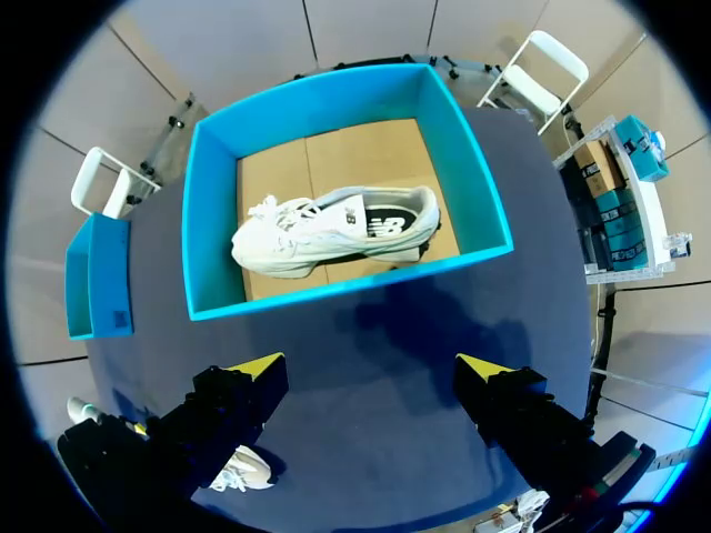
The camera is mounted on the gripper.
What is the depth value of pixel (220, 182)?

The camera is 12.0 in from pixel (220, 182).

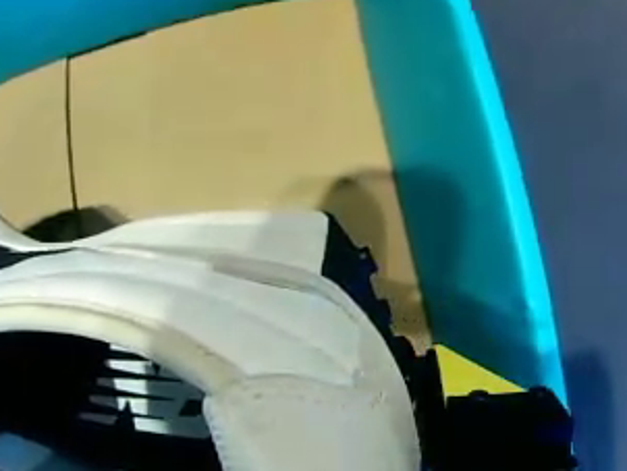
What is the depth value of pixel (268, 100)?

The camera is 10.4 in from pixel (268, 100).

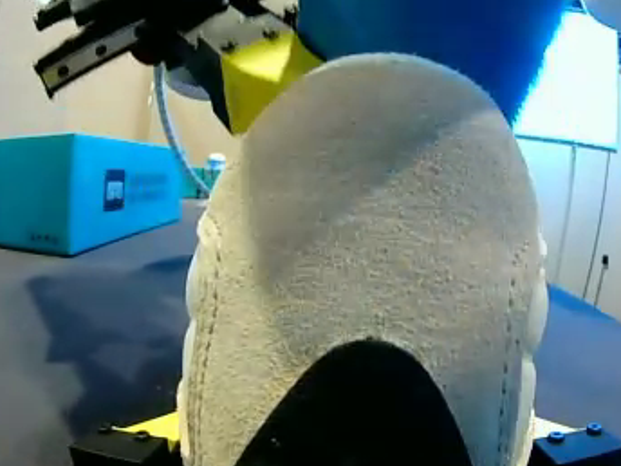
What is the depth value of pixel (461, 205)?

The camera is 2.6 in from pixel (461, 205).

